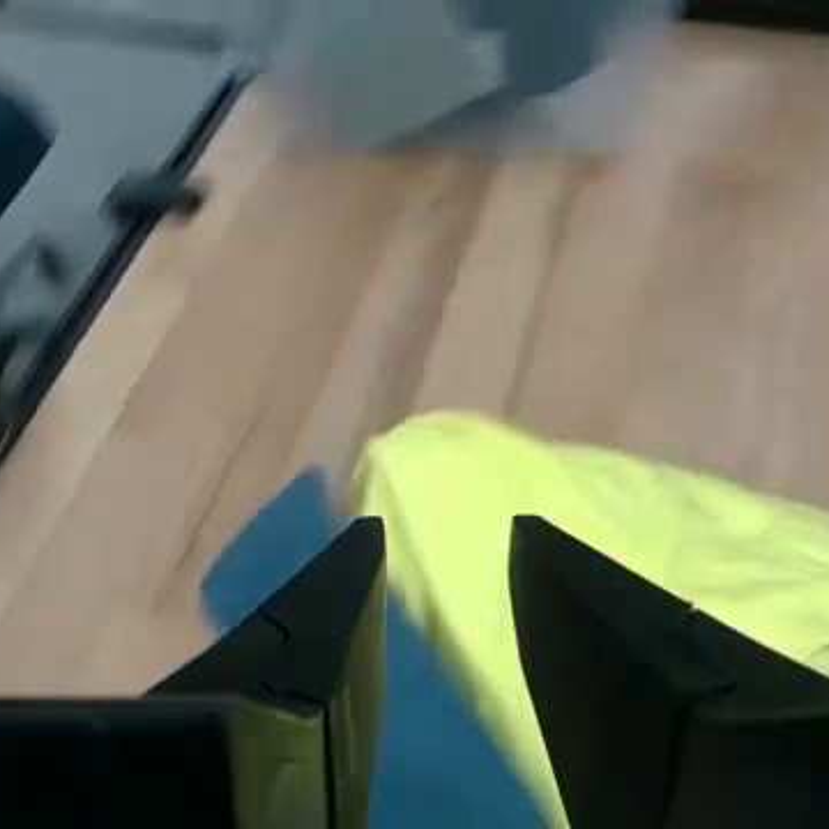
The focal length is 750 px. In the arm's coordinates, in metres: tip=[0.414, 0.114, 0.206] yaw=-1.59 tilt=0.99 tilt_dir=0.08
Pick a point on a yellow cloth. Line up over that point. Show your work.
Yellow cloth: at (715, 565)
Where the gripper would land: (470, 749)
Gap right in the image ≈ 0.083 m
Gap up in the image ≈ 0.053 m
Image right, in the arm's axes = (cos(yaw), sin(yaw)) = (cos(-1.59), sin(-1.59)) = (-0.019, -1.000)
Image up, in the arm's axes = (-sin(yaw), cos(yaw)) = (1.000, -0.019)
Move = gap right × image right + gap up × image up = 0.083 × (-0.019, -1.000) + 0.053 × (1.000, -0.019) = (0.051, -0.084) m
Target = tip + move = (0.414, 0.114) + (0.051, -0.084) = (0.465, 0.030) m
Length of the move = √(0.051² + (-0.084)²) = 0.098 m
Lined up already (within 0.02 m)? 0.098 ≥ 0.02, so no
